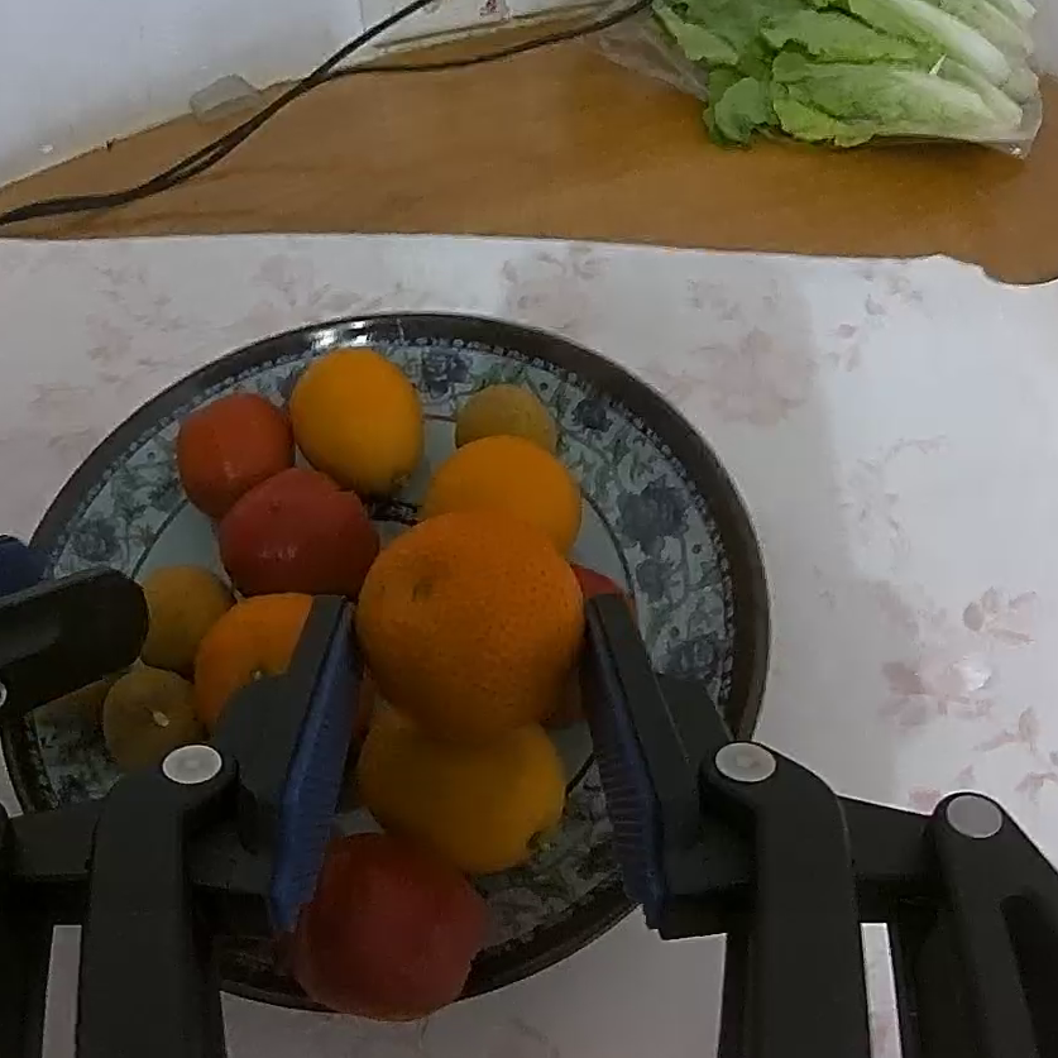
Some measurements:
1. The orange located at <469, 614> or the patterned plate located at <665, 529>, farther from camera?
patterned plate
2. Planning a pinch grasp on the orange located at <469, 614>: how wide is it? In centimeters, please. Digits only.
3.1
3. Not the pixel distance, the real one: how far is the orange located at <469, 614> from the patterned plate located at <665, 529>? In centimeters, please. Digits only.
8.7
